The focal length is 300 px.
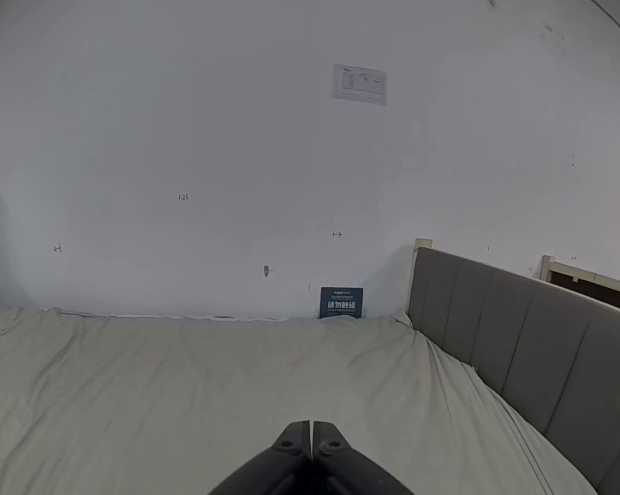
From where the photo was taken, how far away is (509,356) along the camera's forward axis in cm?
53.5

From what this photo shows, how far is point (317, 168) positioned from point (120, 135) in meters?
0.827

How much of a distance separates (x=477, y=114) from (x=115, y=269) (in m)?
1.740

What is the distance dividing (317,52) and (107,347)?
4.315 ft

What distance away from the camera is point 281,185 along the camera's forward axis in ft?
3.774

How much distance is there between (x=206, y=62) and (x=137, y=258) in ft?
2.771

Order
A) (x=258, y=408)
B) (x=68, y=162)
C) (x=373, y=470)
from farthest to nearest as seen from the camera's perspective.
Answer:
(x=68, y=162) → (x=258, y=408) → (x=373, y=470)

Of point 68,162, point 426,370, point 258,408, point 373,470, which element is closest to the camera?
point 373,470

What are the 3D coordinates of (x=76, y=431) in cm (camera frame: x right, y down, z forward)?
(-44.8, 32.2, 38.0)

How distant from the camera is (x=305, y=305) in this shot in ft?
3.965

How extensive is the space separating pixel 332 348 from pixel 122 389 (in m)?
0.583

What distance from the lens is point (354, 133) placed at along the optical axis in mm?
1159

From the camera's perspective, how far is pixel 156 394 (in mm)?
550

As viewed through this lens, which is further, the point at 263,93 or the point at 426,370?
the point at 263,93

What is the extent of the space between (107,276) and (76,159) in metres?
0.531

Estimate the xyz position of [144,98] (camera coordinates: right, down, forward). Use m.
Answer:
(-0.671, -0.633, 1.041)

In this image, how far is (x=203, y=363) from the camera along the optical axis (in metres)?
0.719

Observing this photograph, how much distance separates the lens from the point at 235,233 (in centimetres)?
114.9

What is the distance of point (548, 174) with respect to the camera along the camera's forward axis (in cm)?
127.3

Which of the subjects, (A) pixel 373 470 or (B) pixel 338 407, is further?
(B) pixel 338 407

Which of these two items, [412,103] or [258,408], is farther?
[412,103]

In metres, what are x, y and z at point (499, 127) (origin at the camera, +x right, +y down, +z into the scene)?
(0.903, -0.618, 1.221)

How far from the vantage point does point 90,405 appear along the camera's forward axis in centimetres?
46.3
